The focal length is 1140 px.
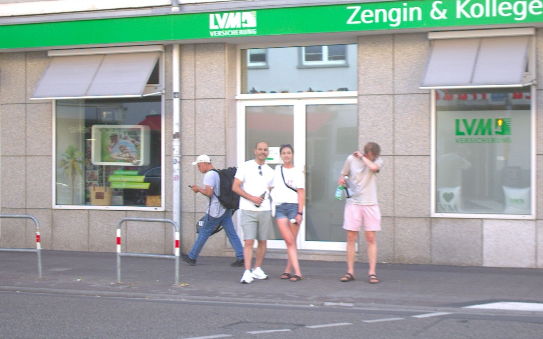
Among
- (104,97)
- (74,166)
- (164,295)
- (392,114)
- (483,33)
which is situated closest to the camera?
(164,295)

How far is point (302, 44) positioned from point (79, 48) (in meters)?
3.83

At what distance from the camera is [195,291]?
47.0 ft

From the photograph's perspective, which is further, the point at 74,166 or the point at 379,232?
the point at 74,166

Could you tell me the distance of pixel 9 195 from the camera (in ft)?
71.0

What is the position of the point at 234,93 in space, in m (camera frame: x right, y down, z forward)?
(-0.57, -1.15, 17.36)

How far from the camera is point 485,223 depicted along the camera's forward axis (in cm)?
1566

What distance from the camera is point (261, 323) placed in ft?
37.8

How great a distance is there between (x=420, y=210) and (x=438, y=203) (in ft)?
0.94

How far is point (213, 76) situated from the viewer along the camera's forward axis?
17477 mm

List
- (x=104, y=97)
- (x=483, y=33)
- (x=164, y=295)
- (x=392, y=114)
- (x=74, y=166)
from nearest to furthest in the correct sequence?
(x=164, y=295) < (x=483, y=33) < (x=392, y=114) < (x=104, y=97) < (x=74, y=166)

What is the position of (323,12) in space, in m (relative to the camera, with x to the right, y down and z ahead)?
(0.75, -2.25, 16.34)

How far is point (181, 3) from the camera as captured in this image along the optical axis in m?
17.7

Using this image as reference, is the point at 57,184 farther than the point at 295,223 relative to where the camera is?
Yes

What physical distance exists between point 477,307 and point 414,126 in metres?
3.96

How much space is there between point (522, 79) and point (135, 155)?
6.86 m

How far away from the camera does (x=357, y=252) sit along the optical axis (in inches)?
565

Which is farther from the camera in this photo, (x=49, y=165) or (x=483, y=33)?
(x=49, y=165)

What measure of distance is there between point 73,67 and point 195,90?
7.41ft

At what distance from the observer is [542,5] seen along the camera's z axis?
1483 centimetres

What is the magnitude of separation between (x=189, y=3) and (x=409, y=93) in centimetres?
390

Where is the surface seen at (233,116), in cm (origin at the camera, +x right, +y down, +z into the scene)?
(-58, -80, 1738)

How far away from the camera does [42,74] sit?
19.0 m
